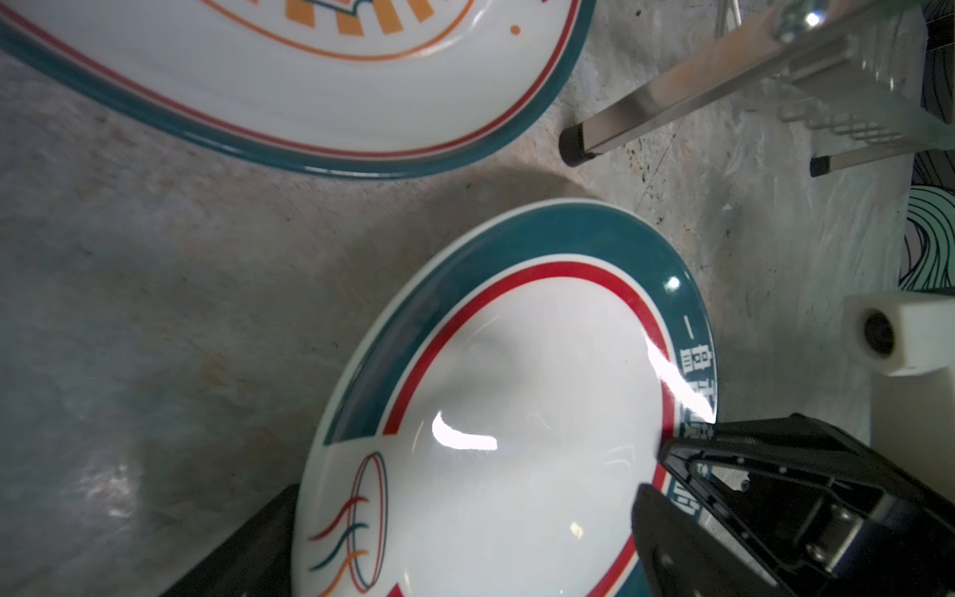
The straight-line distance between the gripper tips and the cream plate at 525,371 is 5.4 cm.
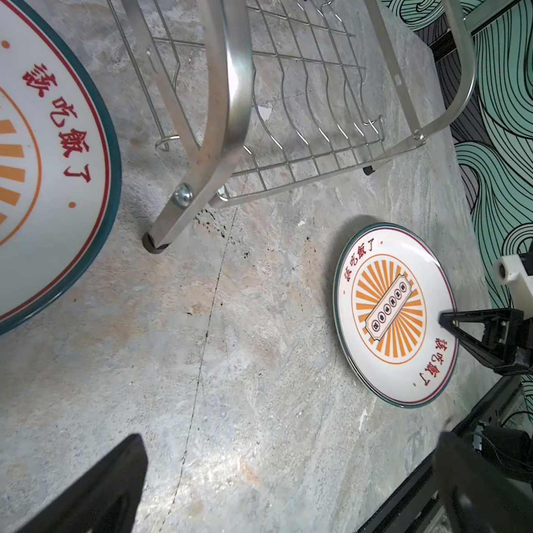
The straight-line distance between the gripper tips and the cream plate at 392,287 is 32.6 cm.
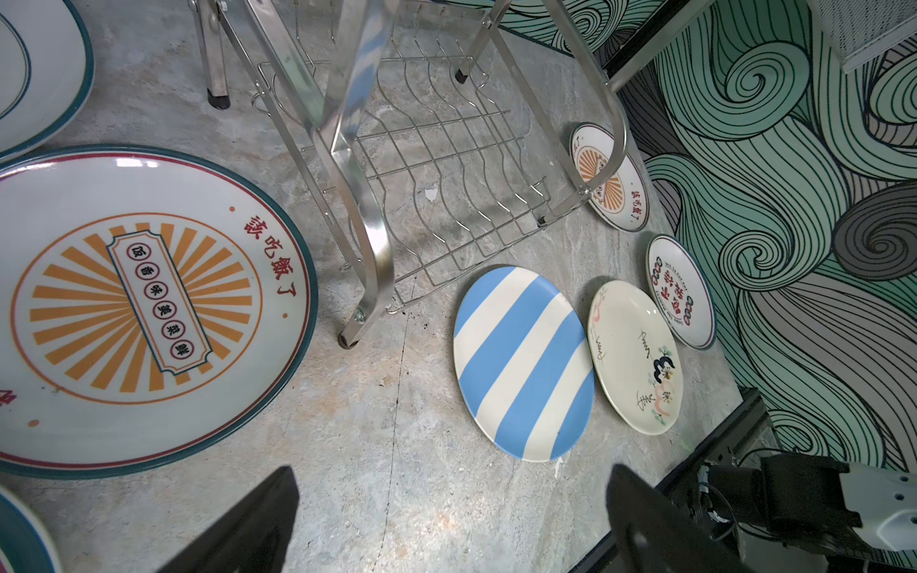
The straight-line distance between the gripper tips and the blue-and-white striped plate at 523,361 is 28.7 cm.
